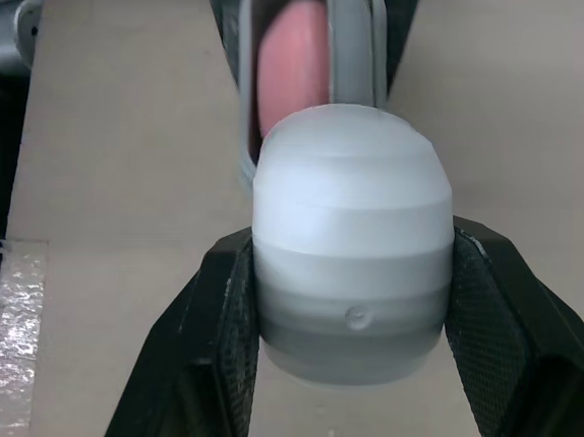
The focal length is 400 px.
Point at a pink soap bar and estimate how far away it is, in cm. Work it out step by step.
Pixel: (295, 53)
Opposite edges: (257, 67), (329, 67)
Size in pixels = 329 − 257 = 72 px
Real size ≈ 1.9 cm
Distance from the camera = focal length × real size / size in pixels = 400 × 1.9 / 72 = 10.6 cm
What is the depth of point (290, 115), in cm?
9.0
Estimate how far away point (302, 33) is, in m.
0.10
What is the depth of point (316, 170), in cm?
7.4
